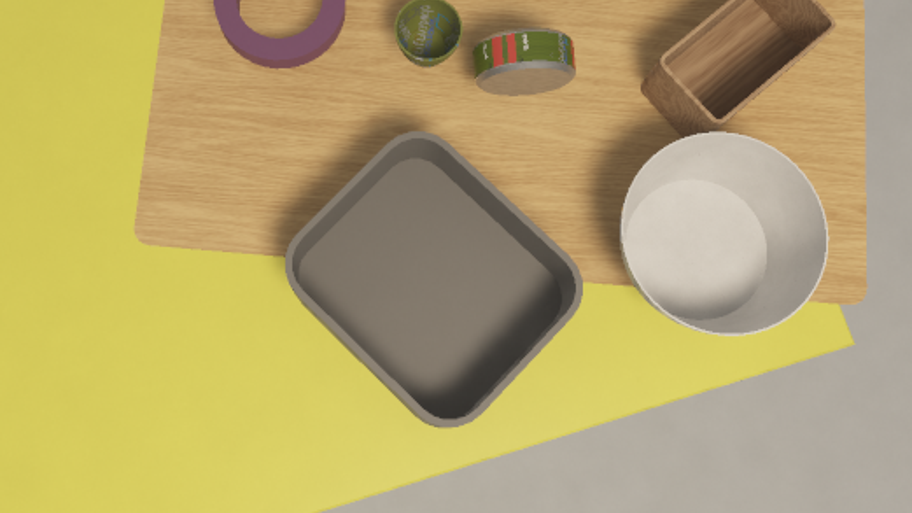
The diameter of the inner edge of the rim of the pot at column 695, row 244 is 16 cm.
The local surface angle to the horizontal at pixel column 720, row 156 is 77°.
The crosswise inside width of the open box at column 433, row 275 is 16 cm.
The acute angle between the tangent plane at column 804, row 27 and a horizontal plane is 90°.
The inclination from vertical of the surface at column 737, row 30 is 90°.
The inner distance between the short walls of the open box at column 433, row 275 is 19 cm.
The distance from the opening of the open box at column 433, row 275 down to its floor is 7 cm.
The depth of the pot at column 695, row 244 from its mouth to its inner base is 8 cm.
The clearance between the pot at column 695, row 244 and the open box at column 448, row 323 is 4 cm.
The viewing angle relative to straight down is 10°.
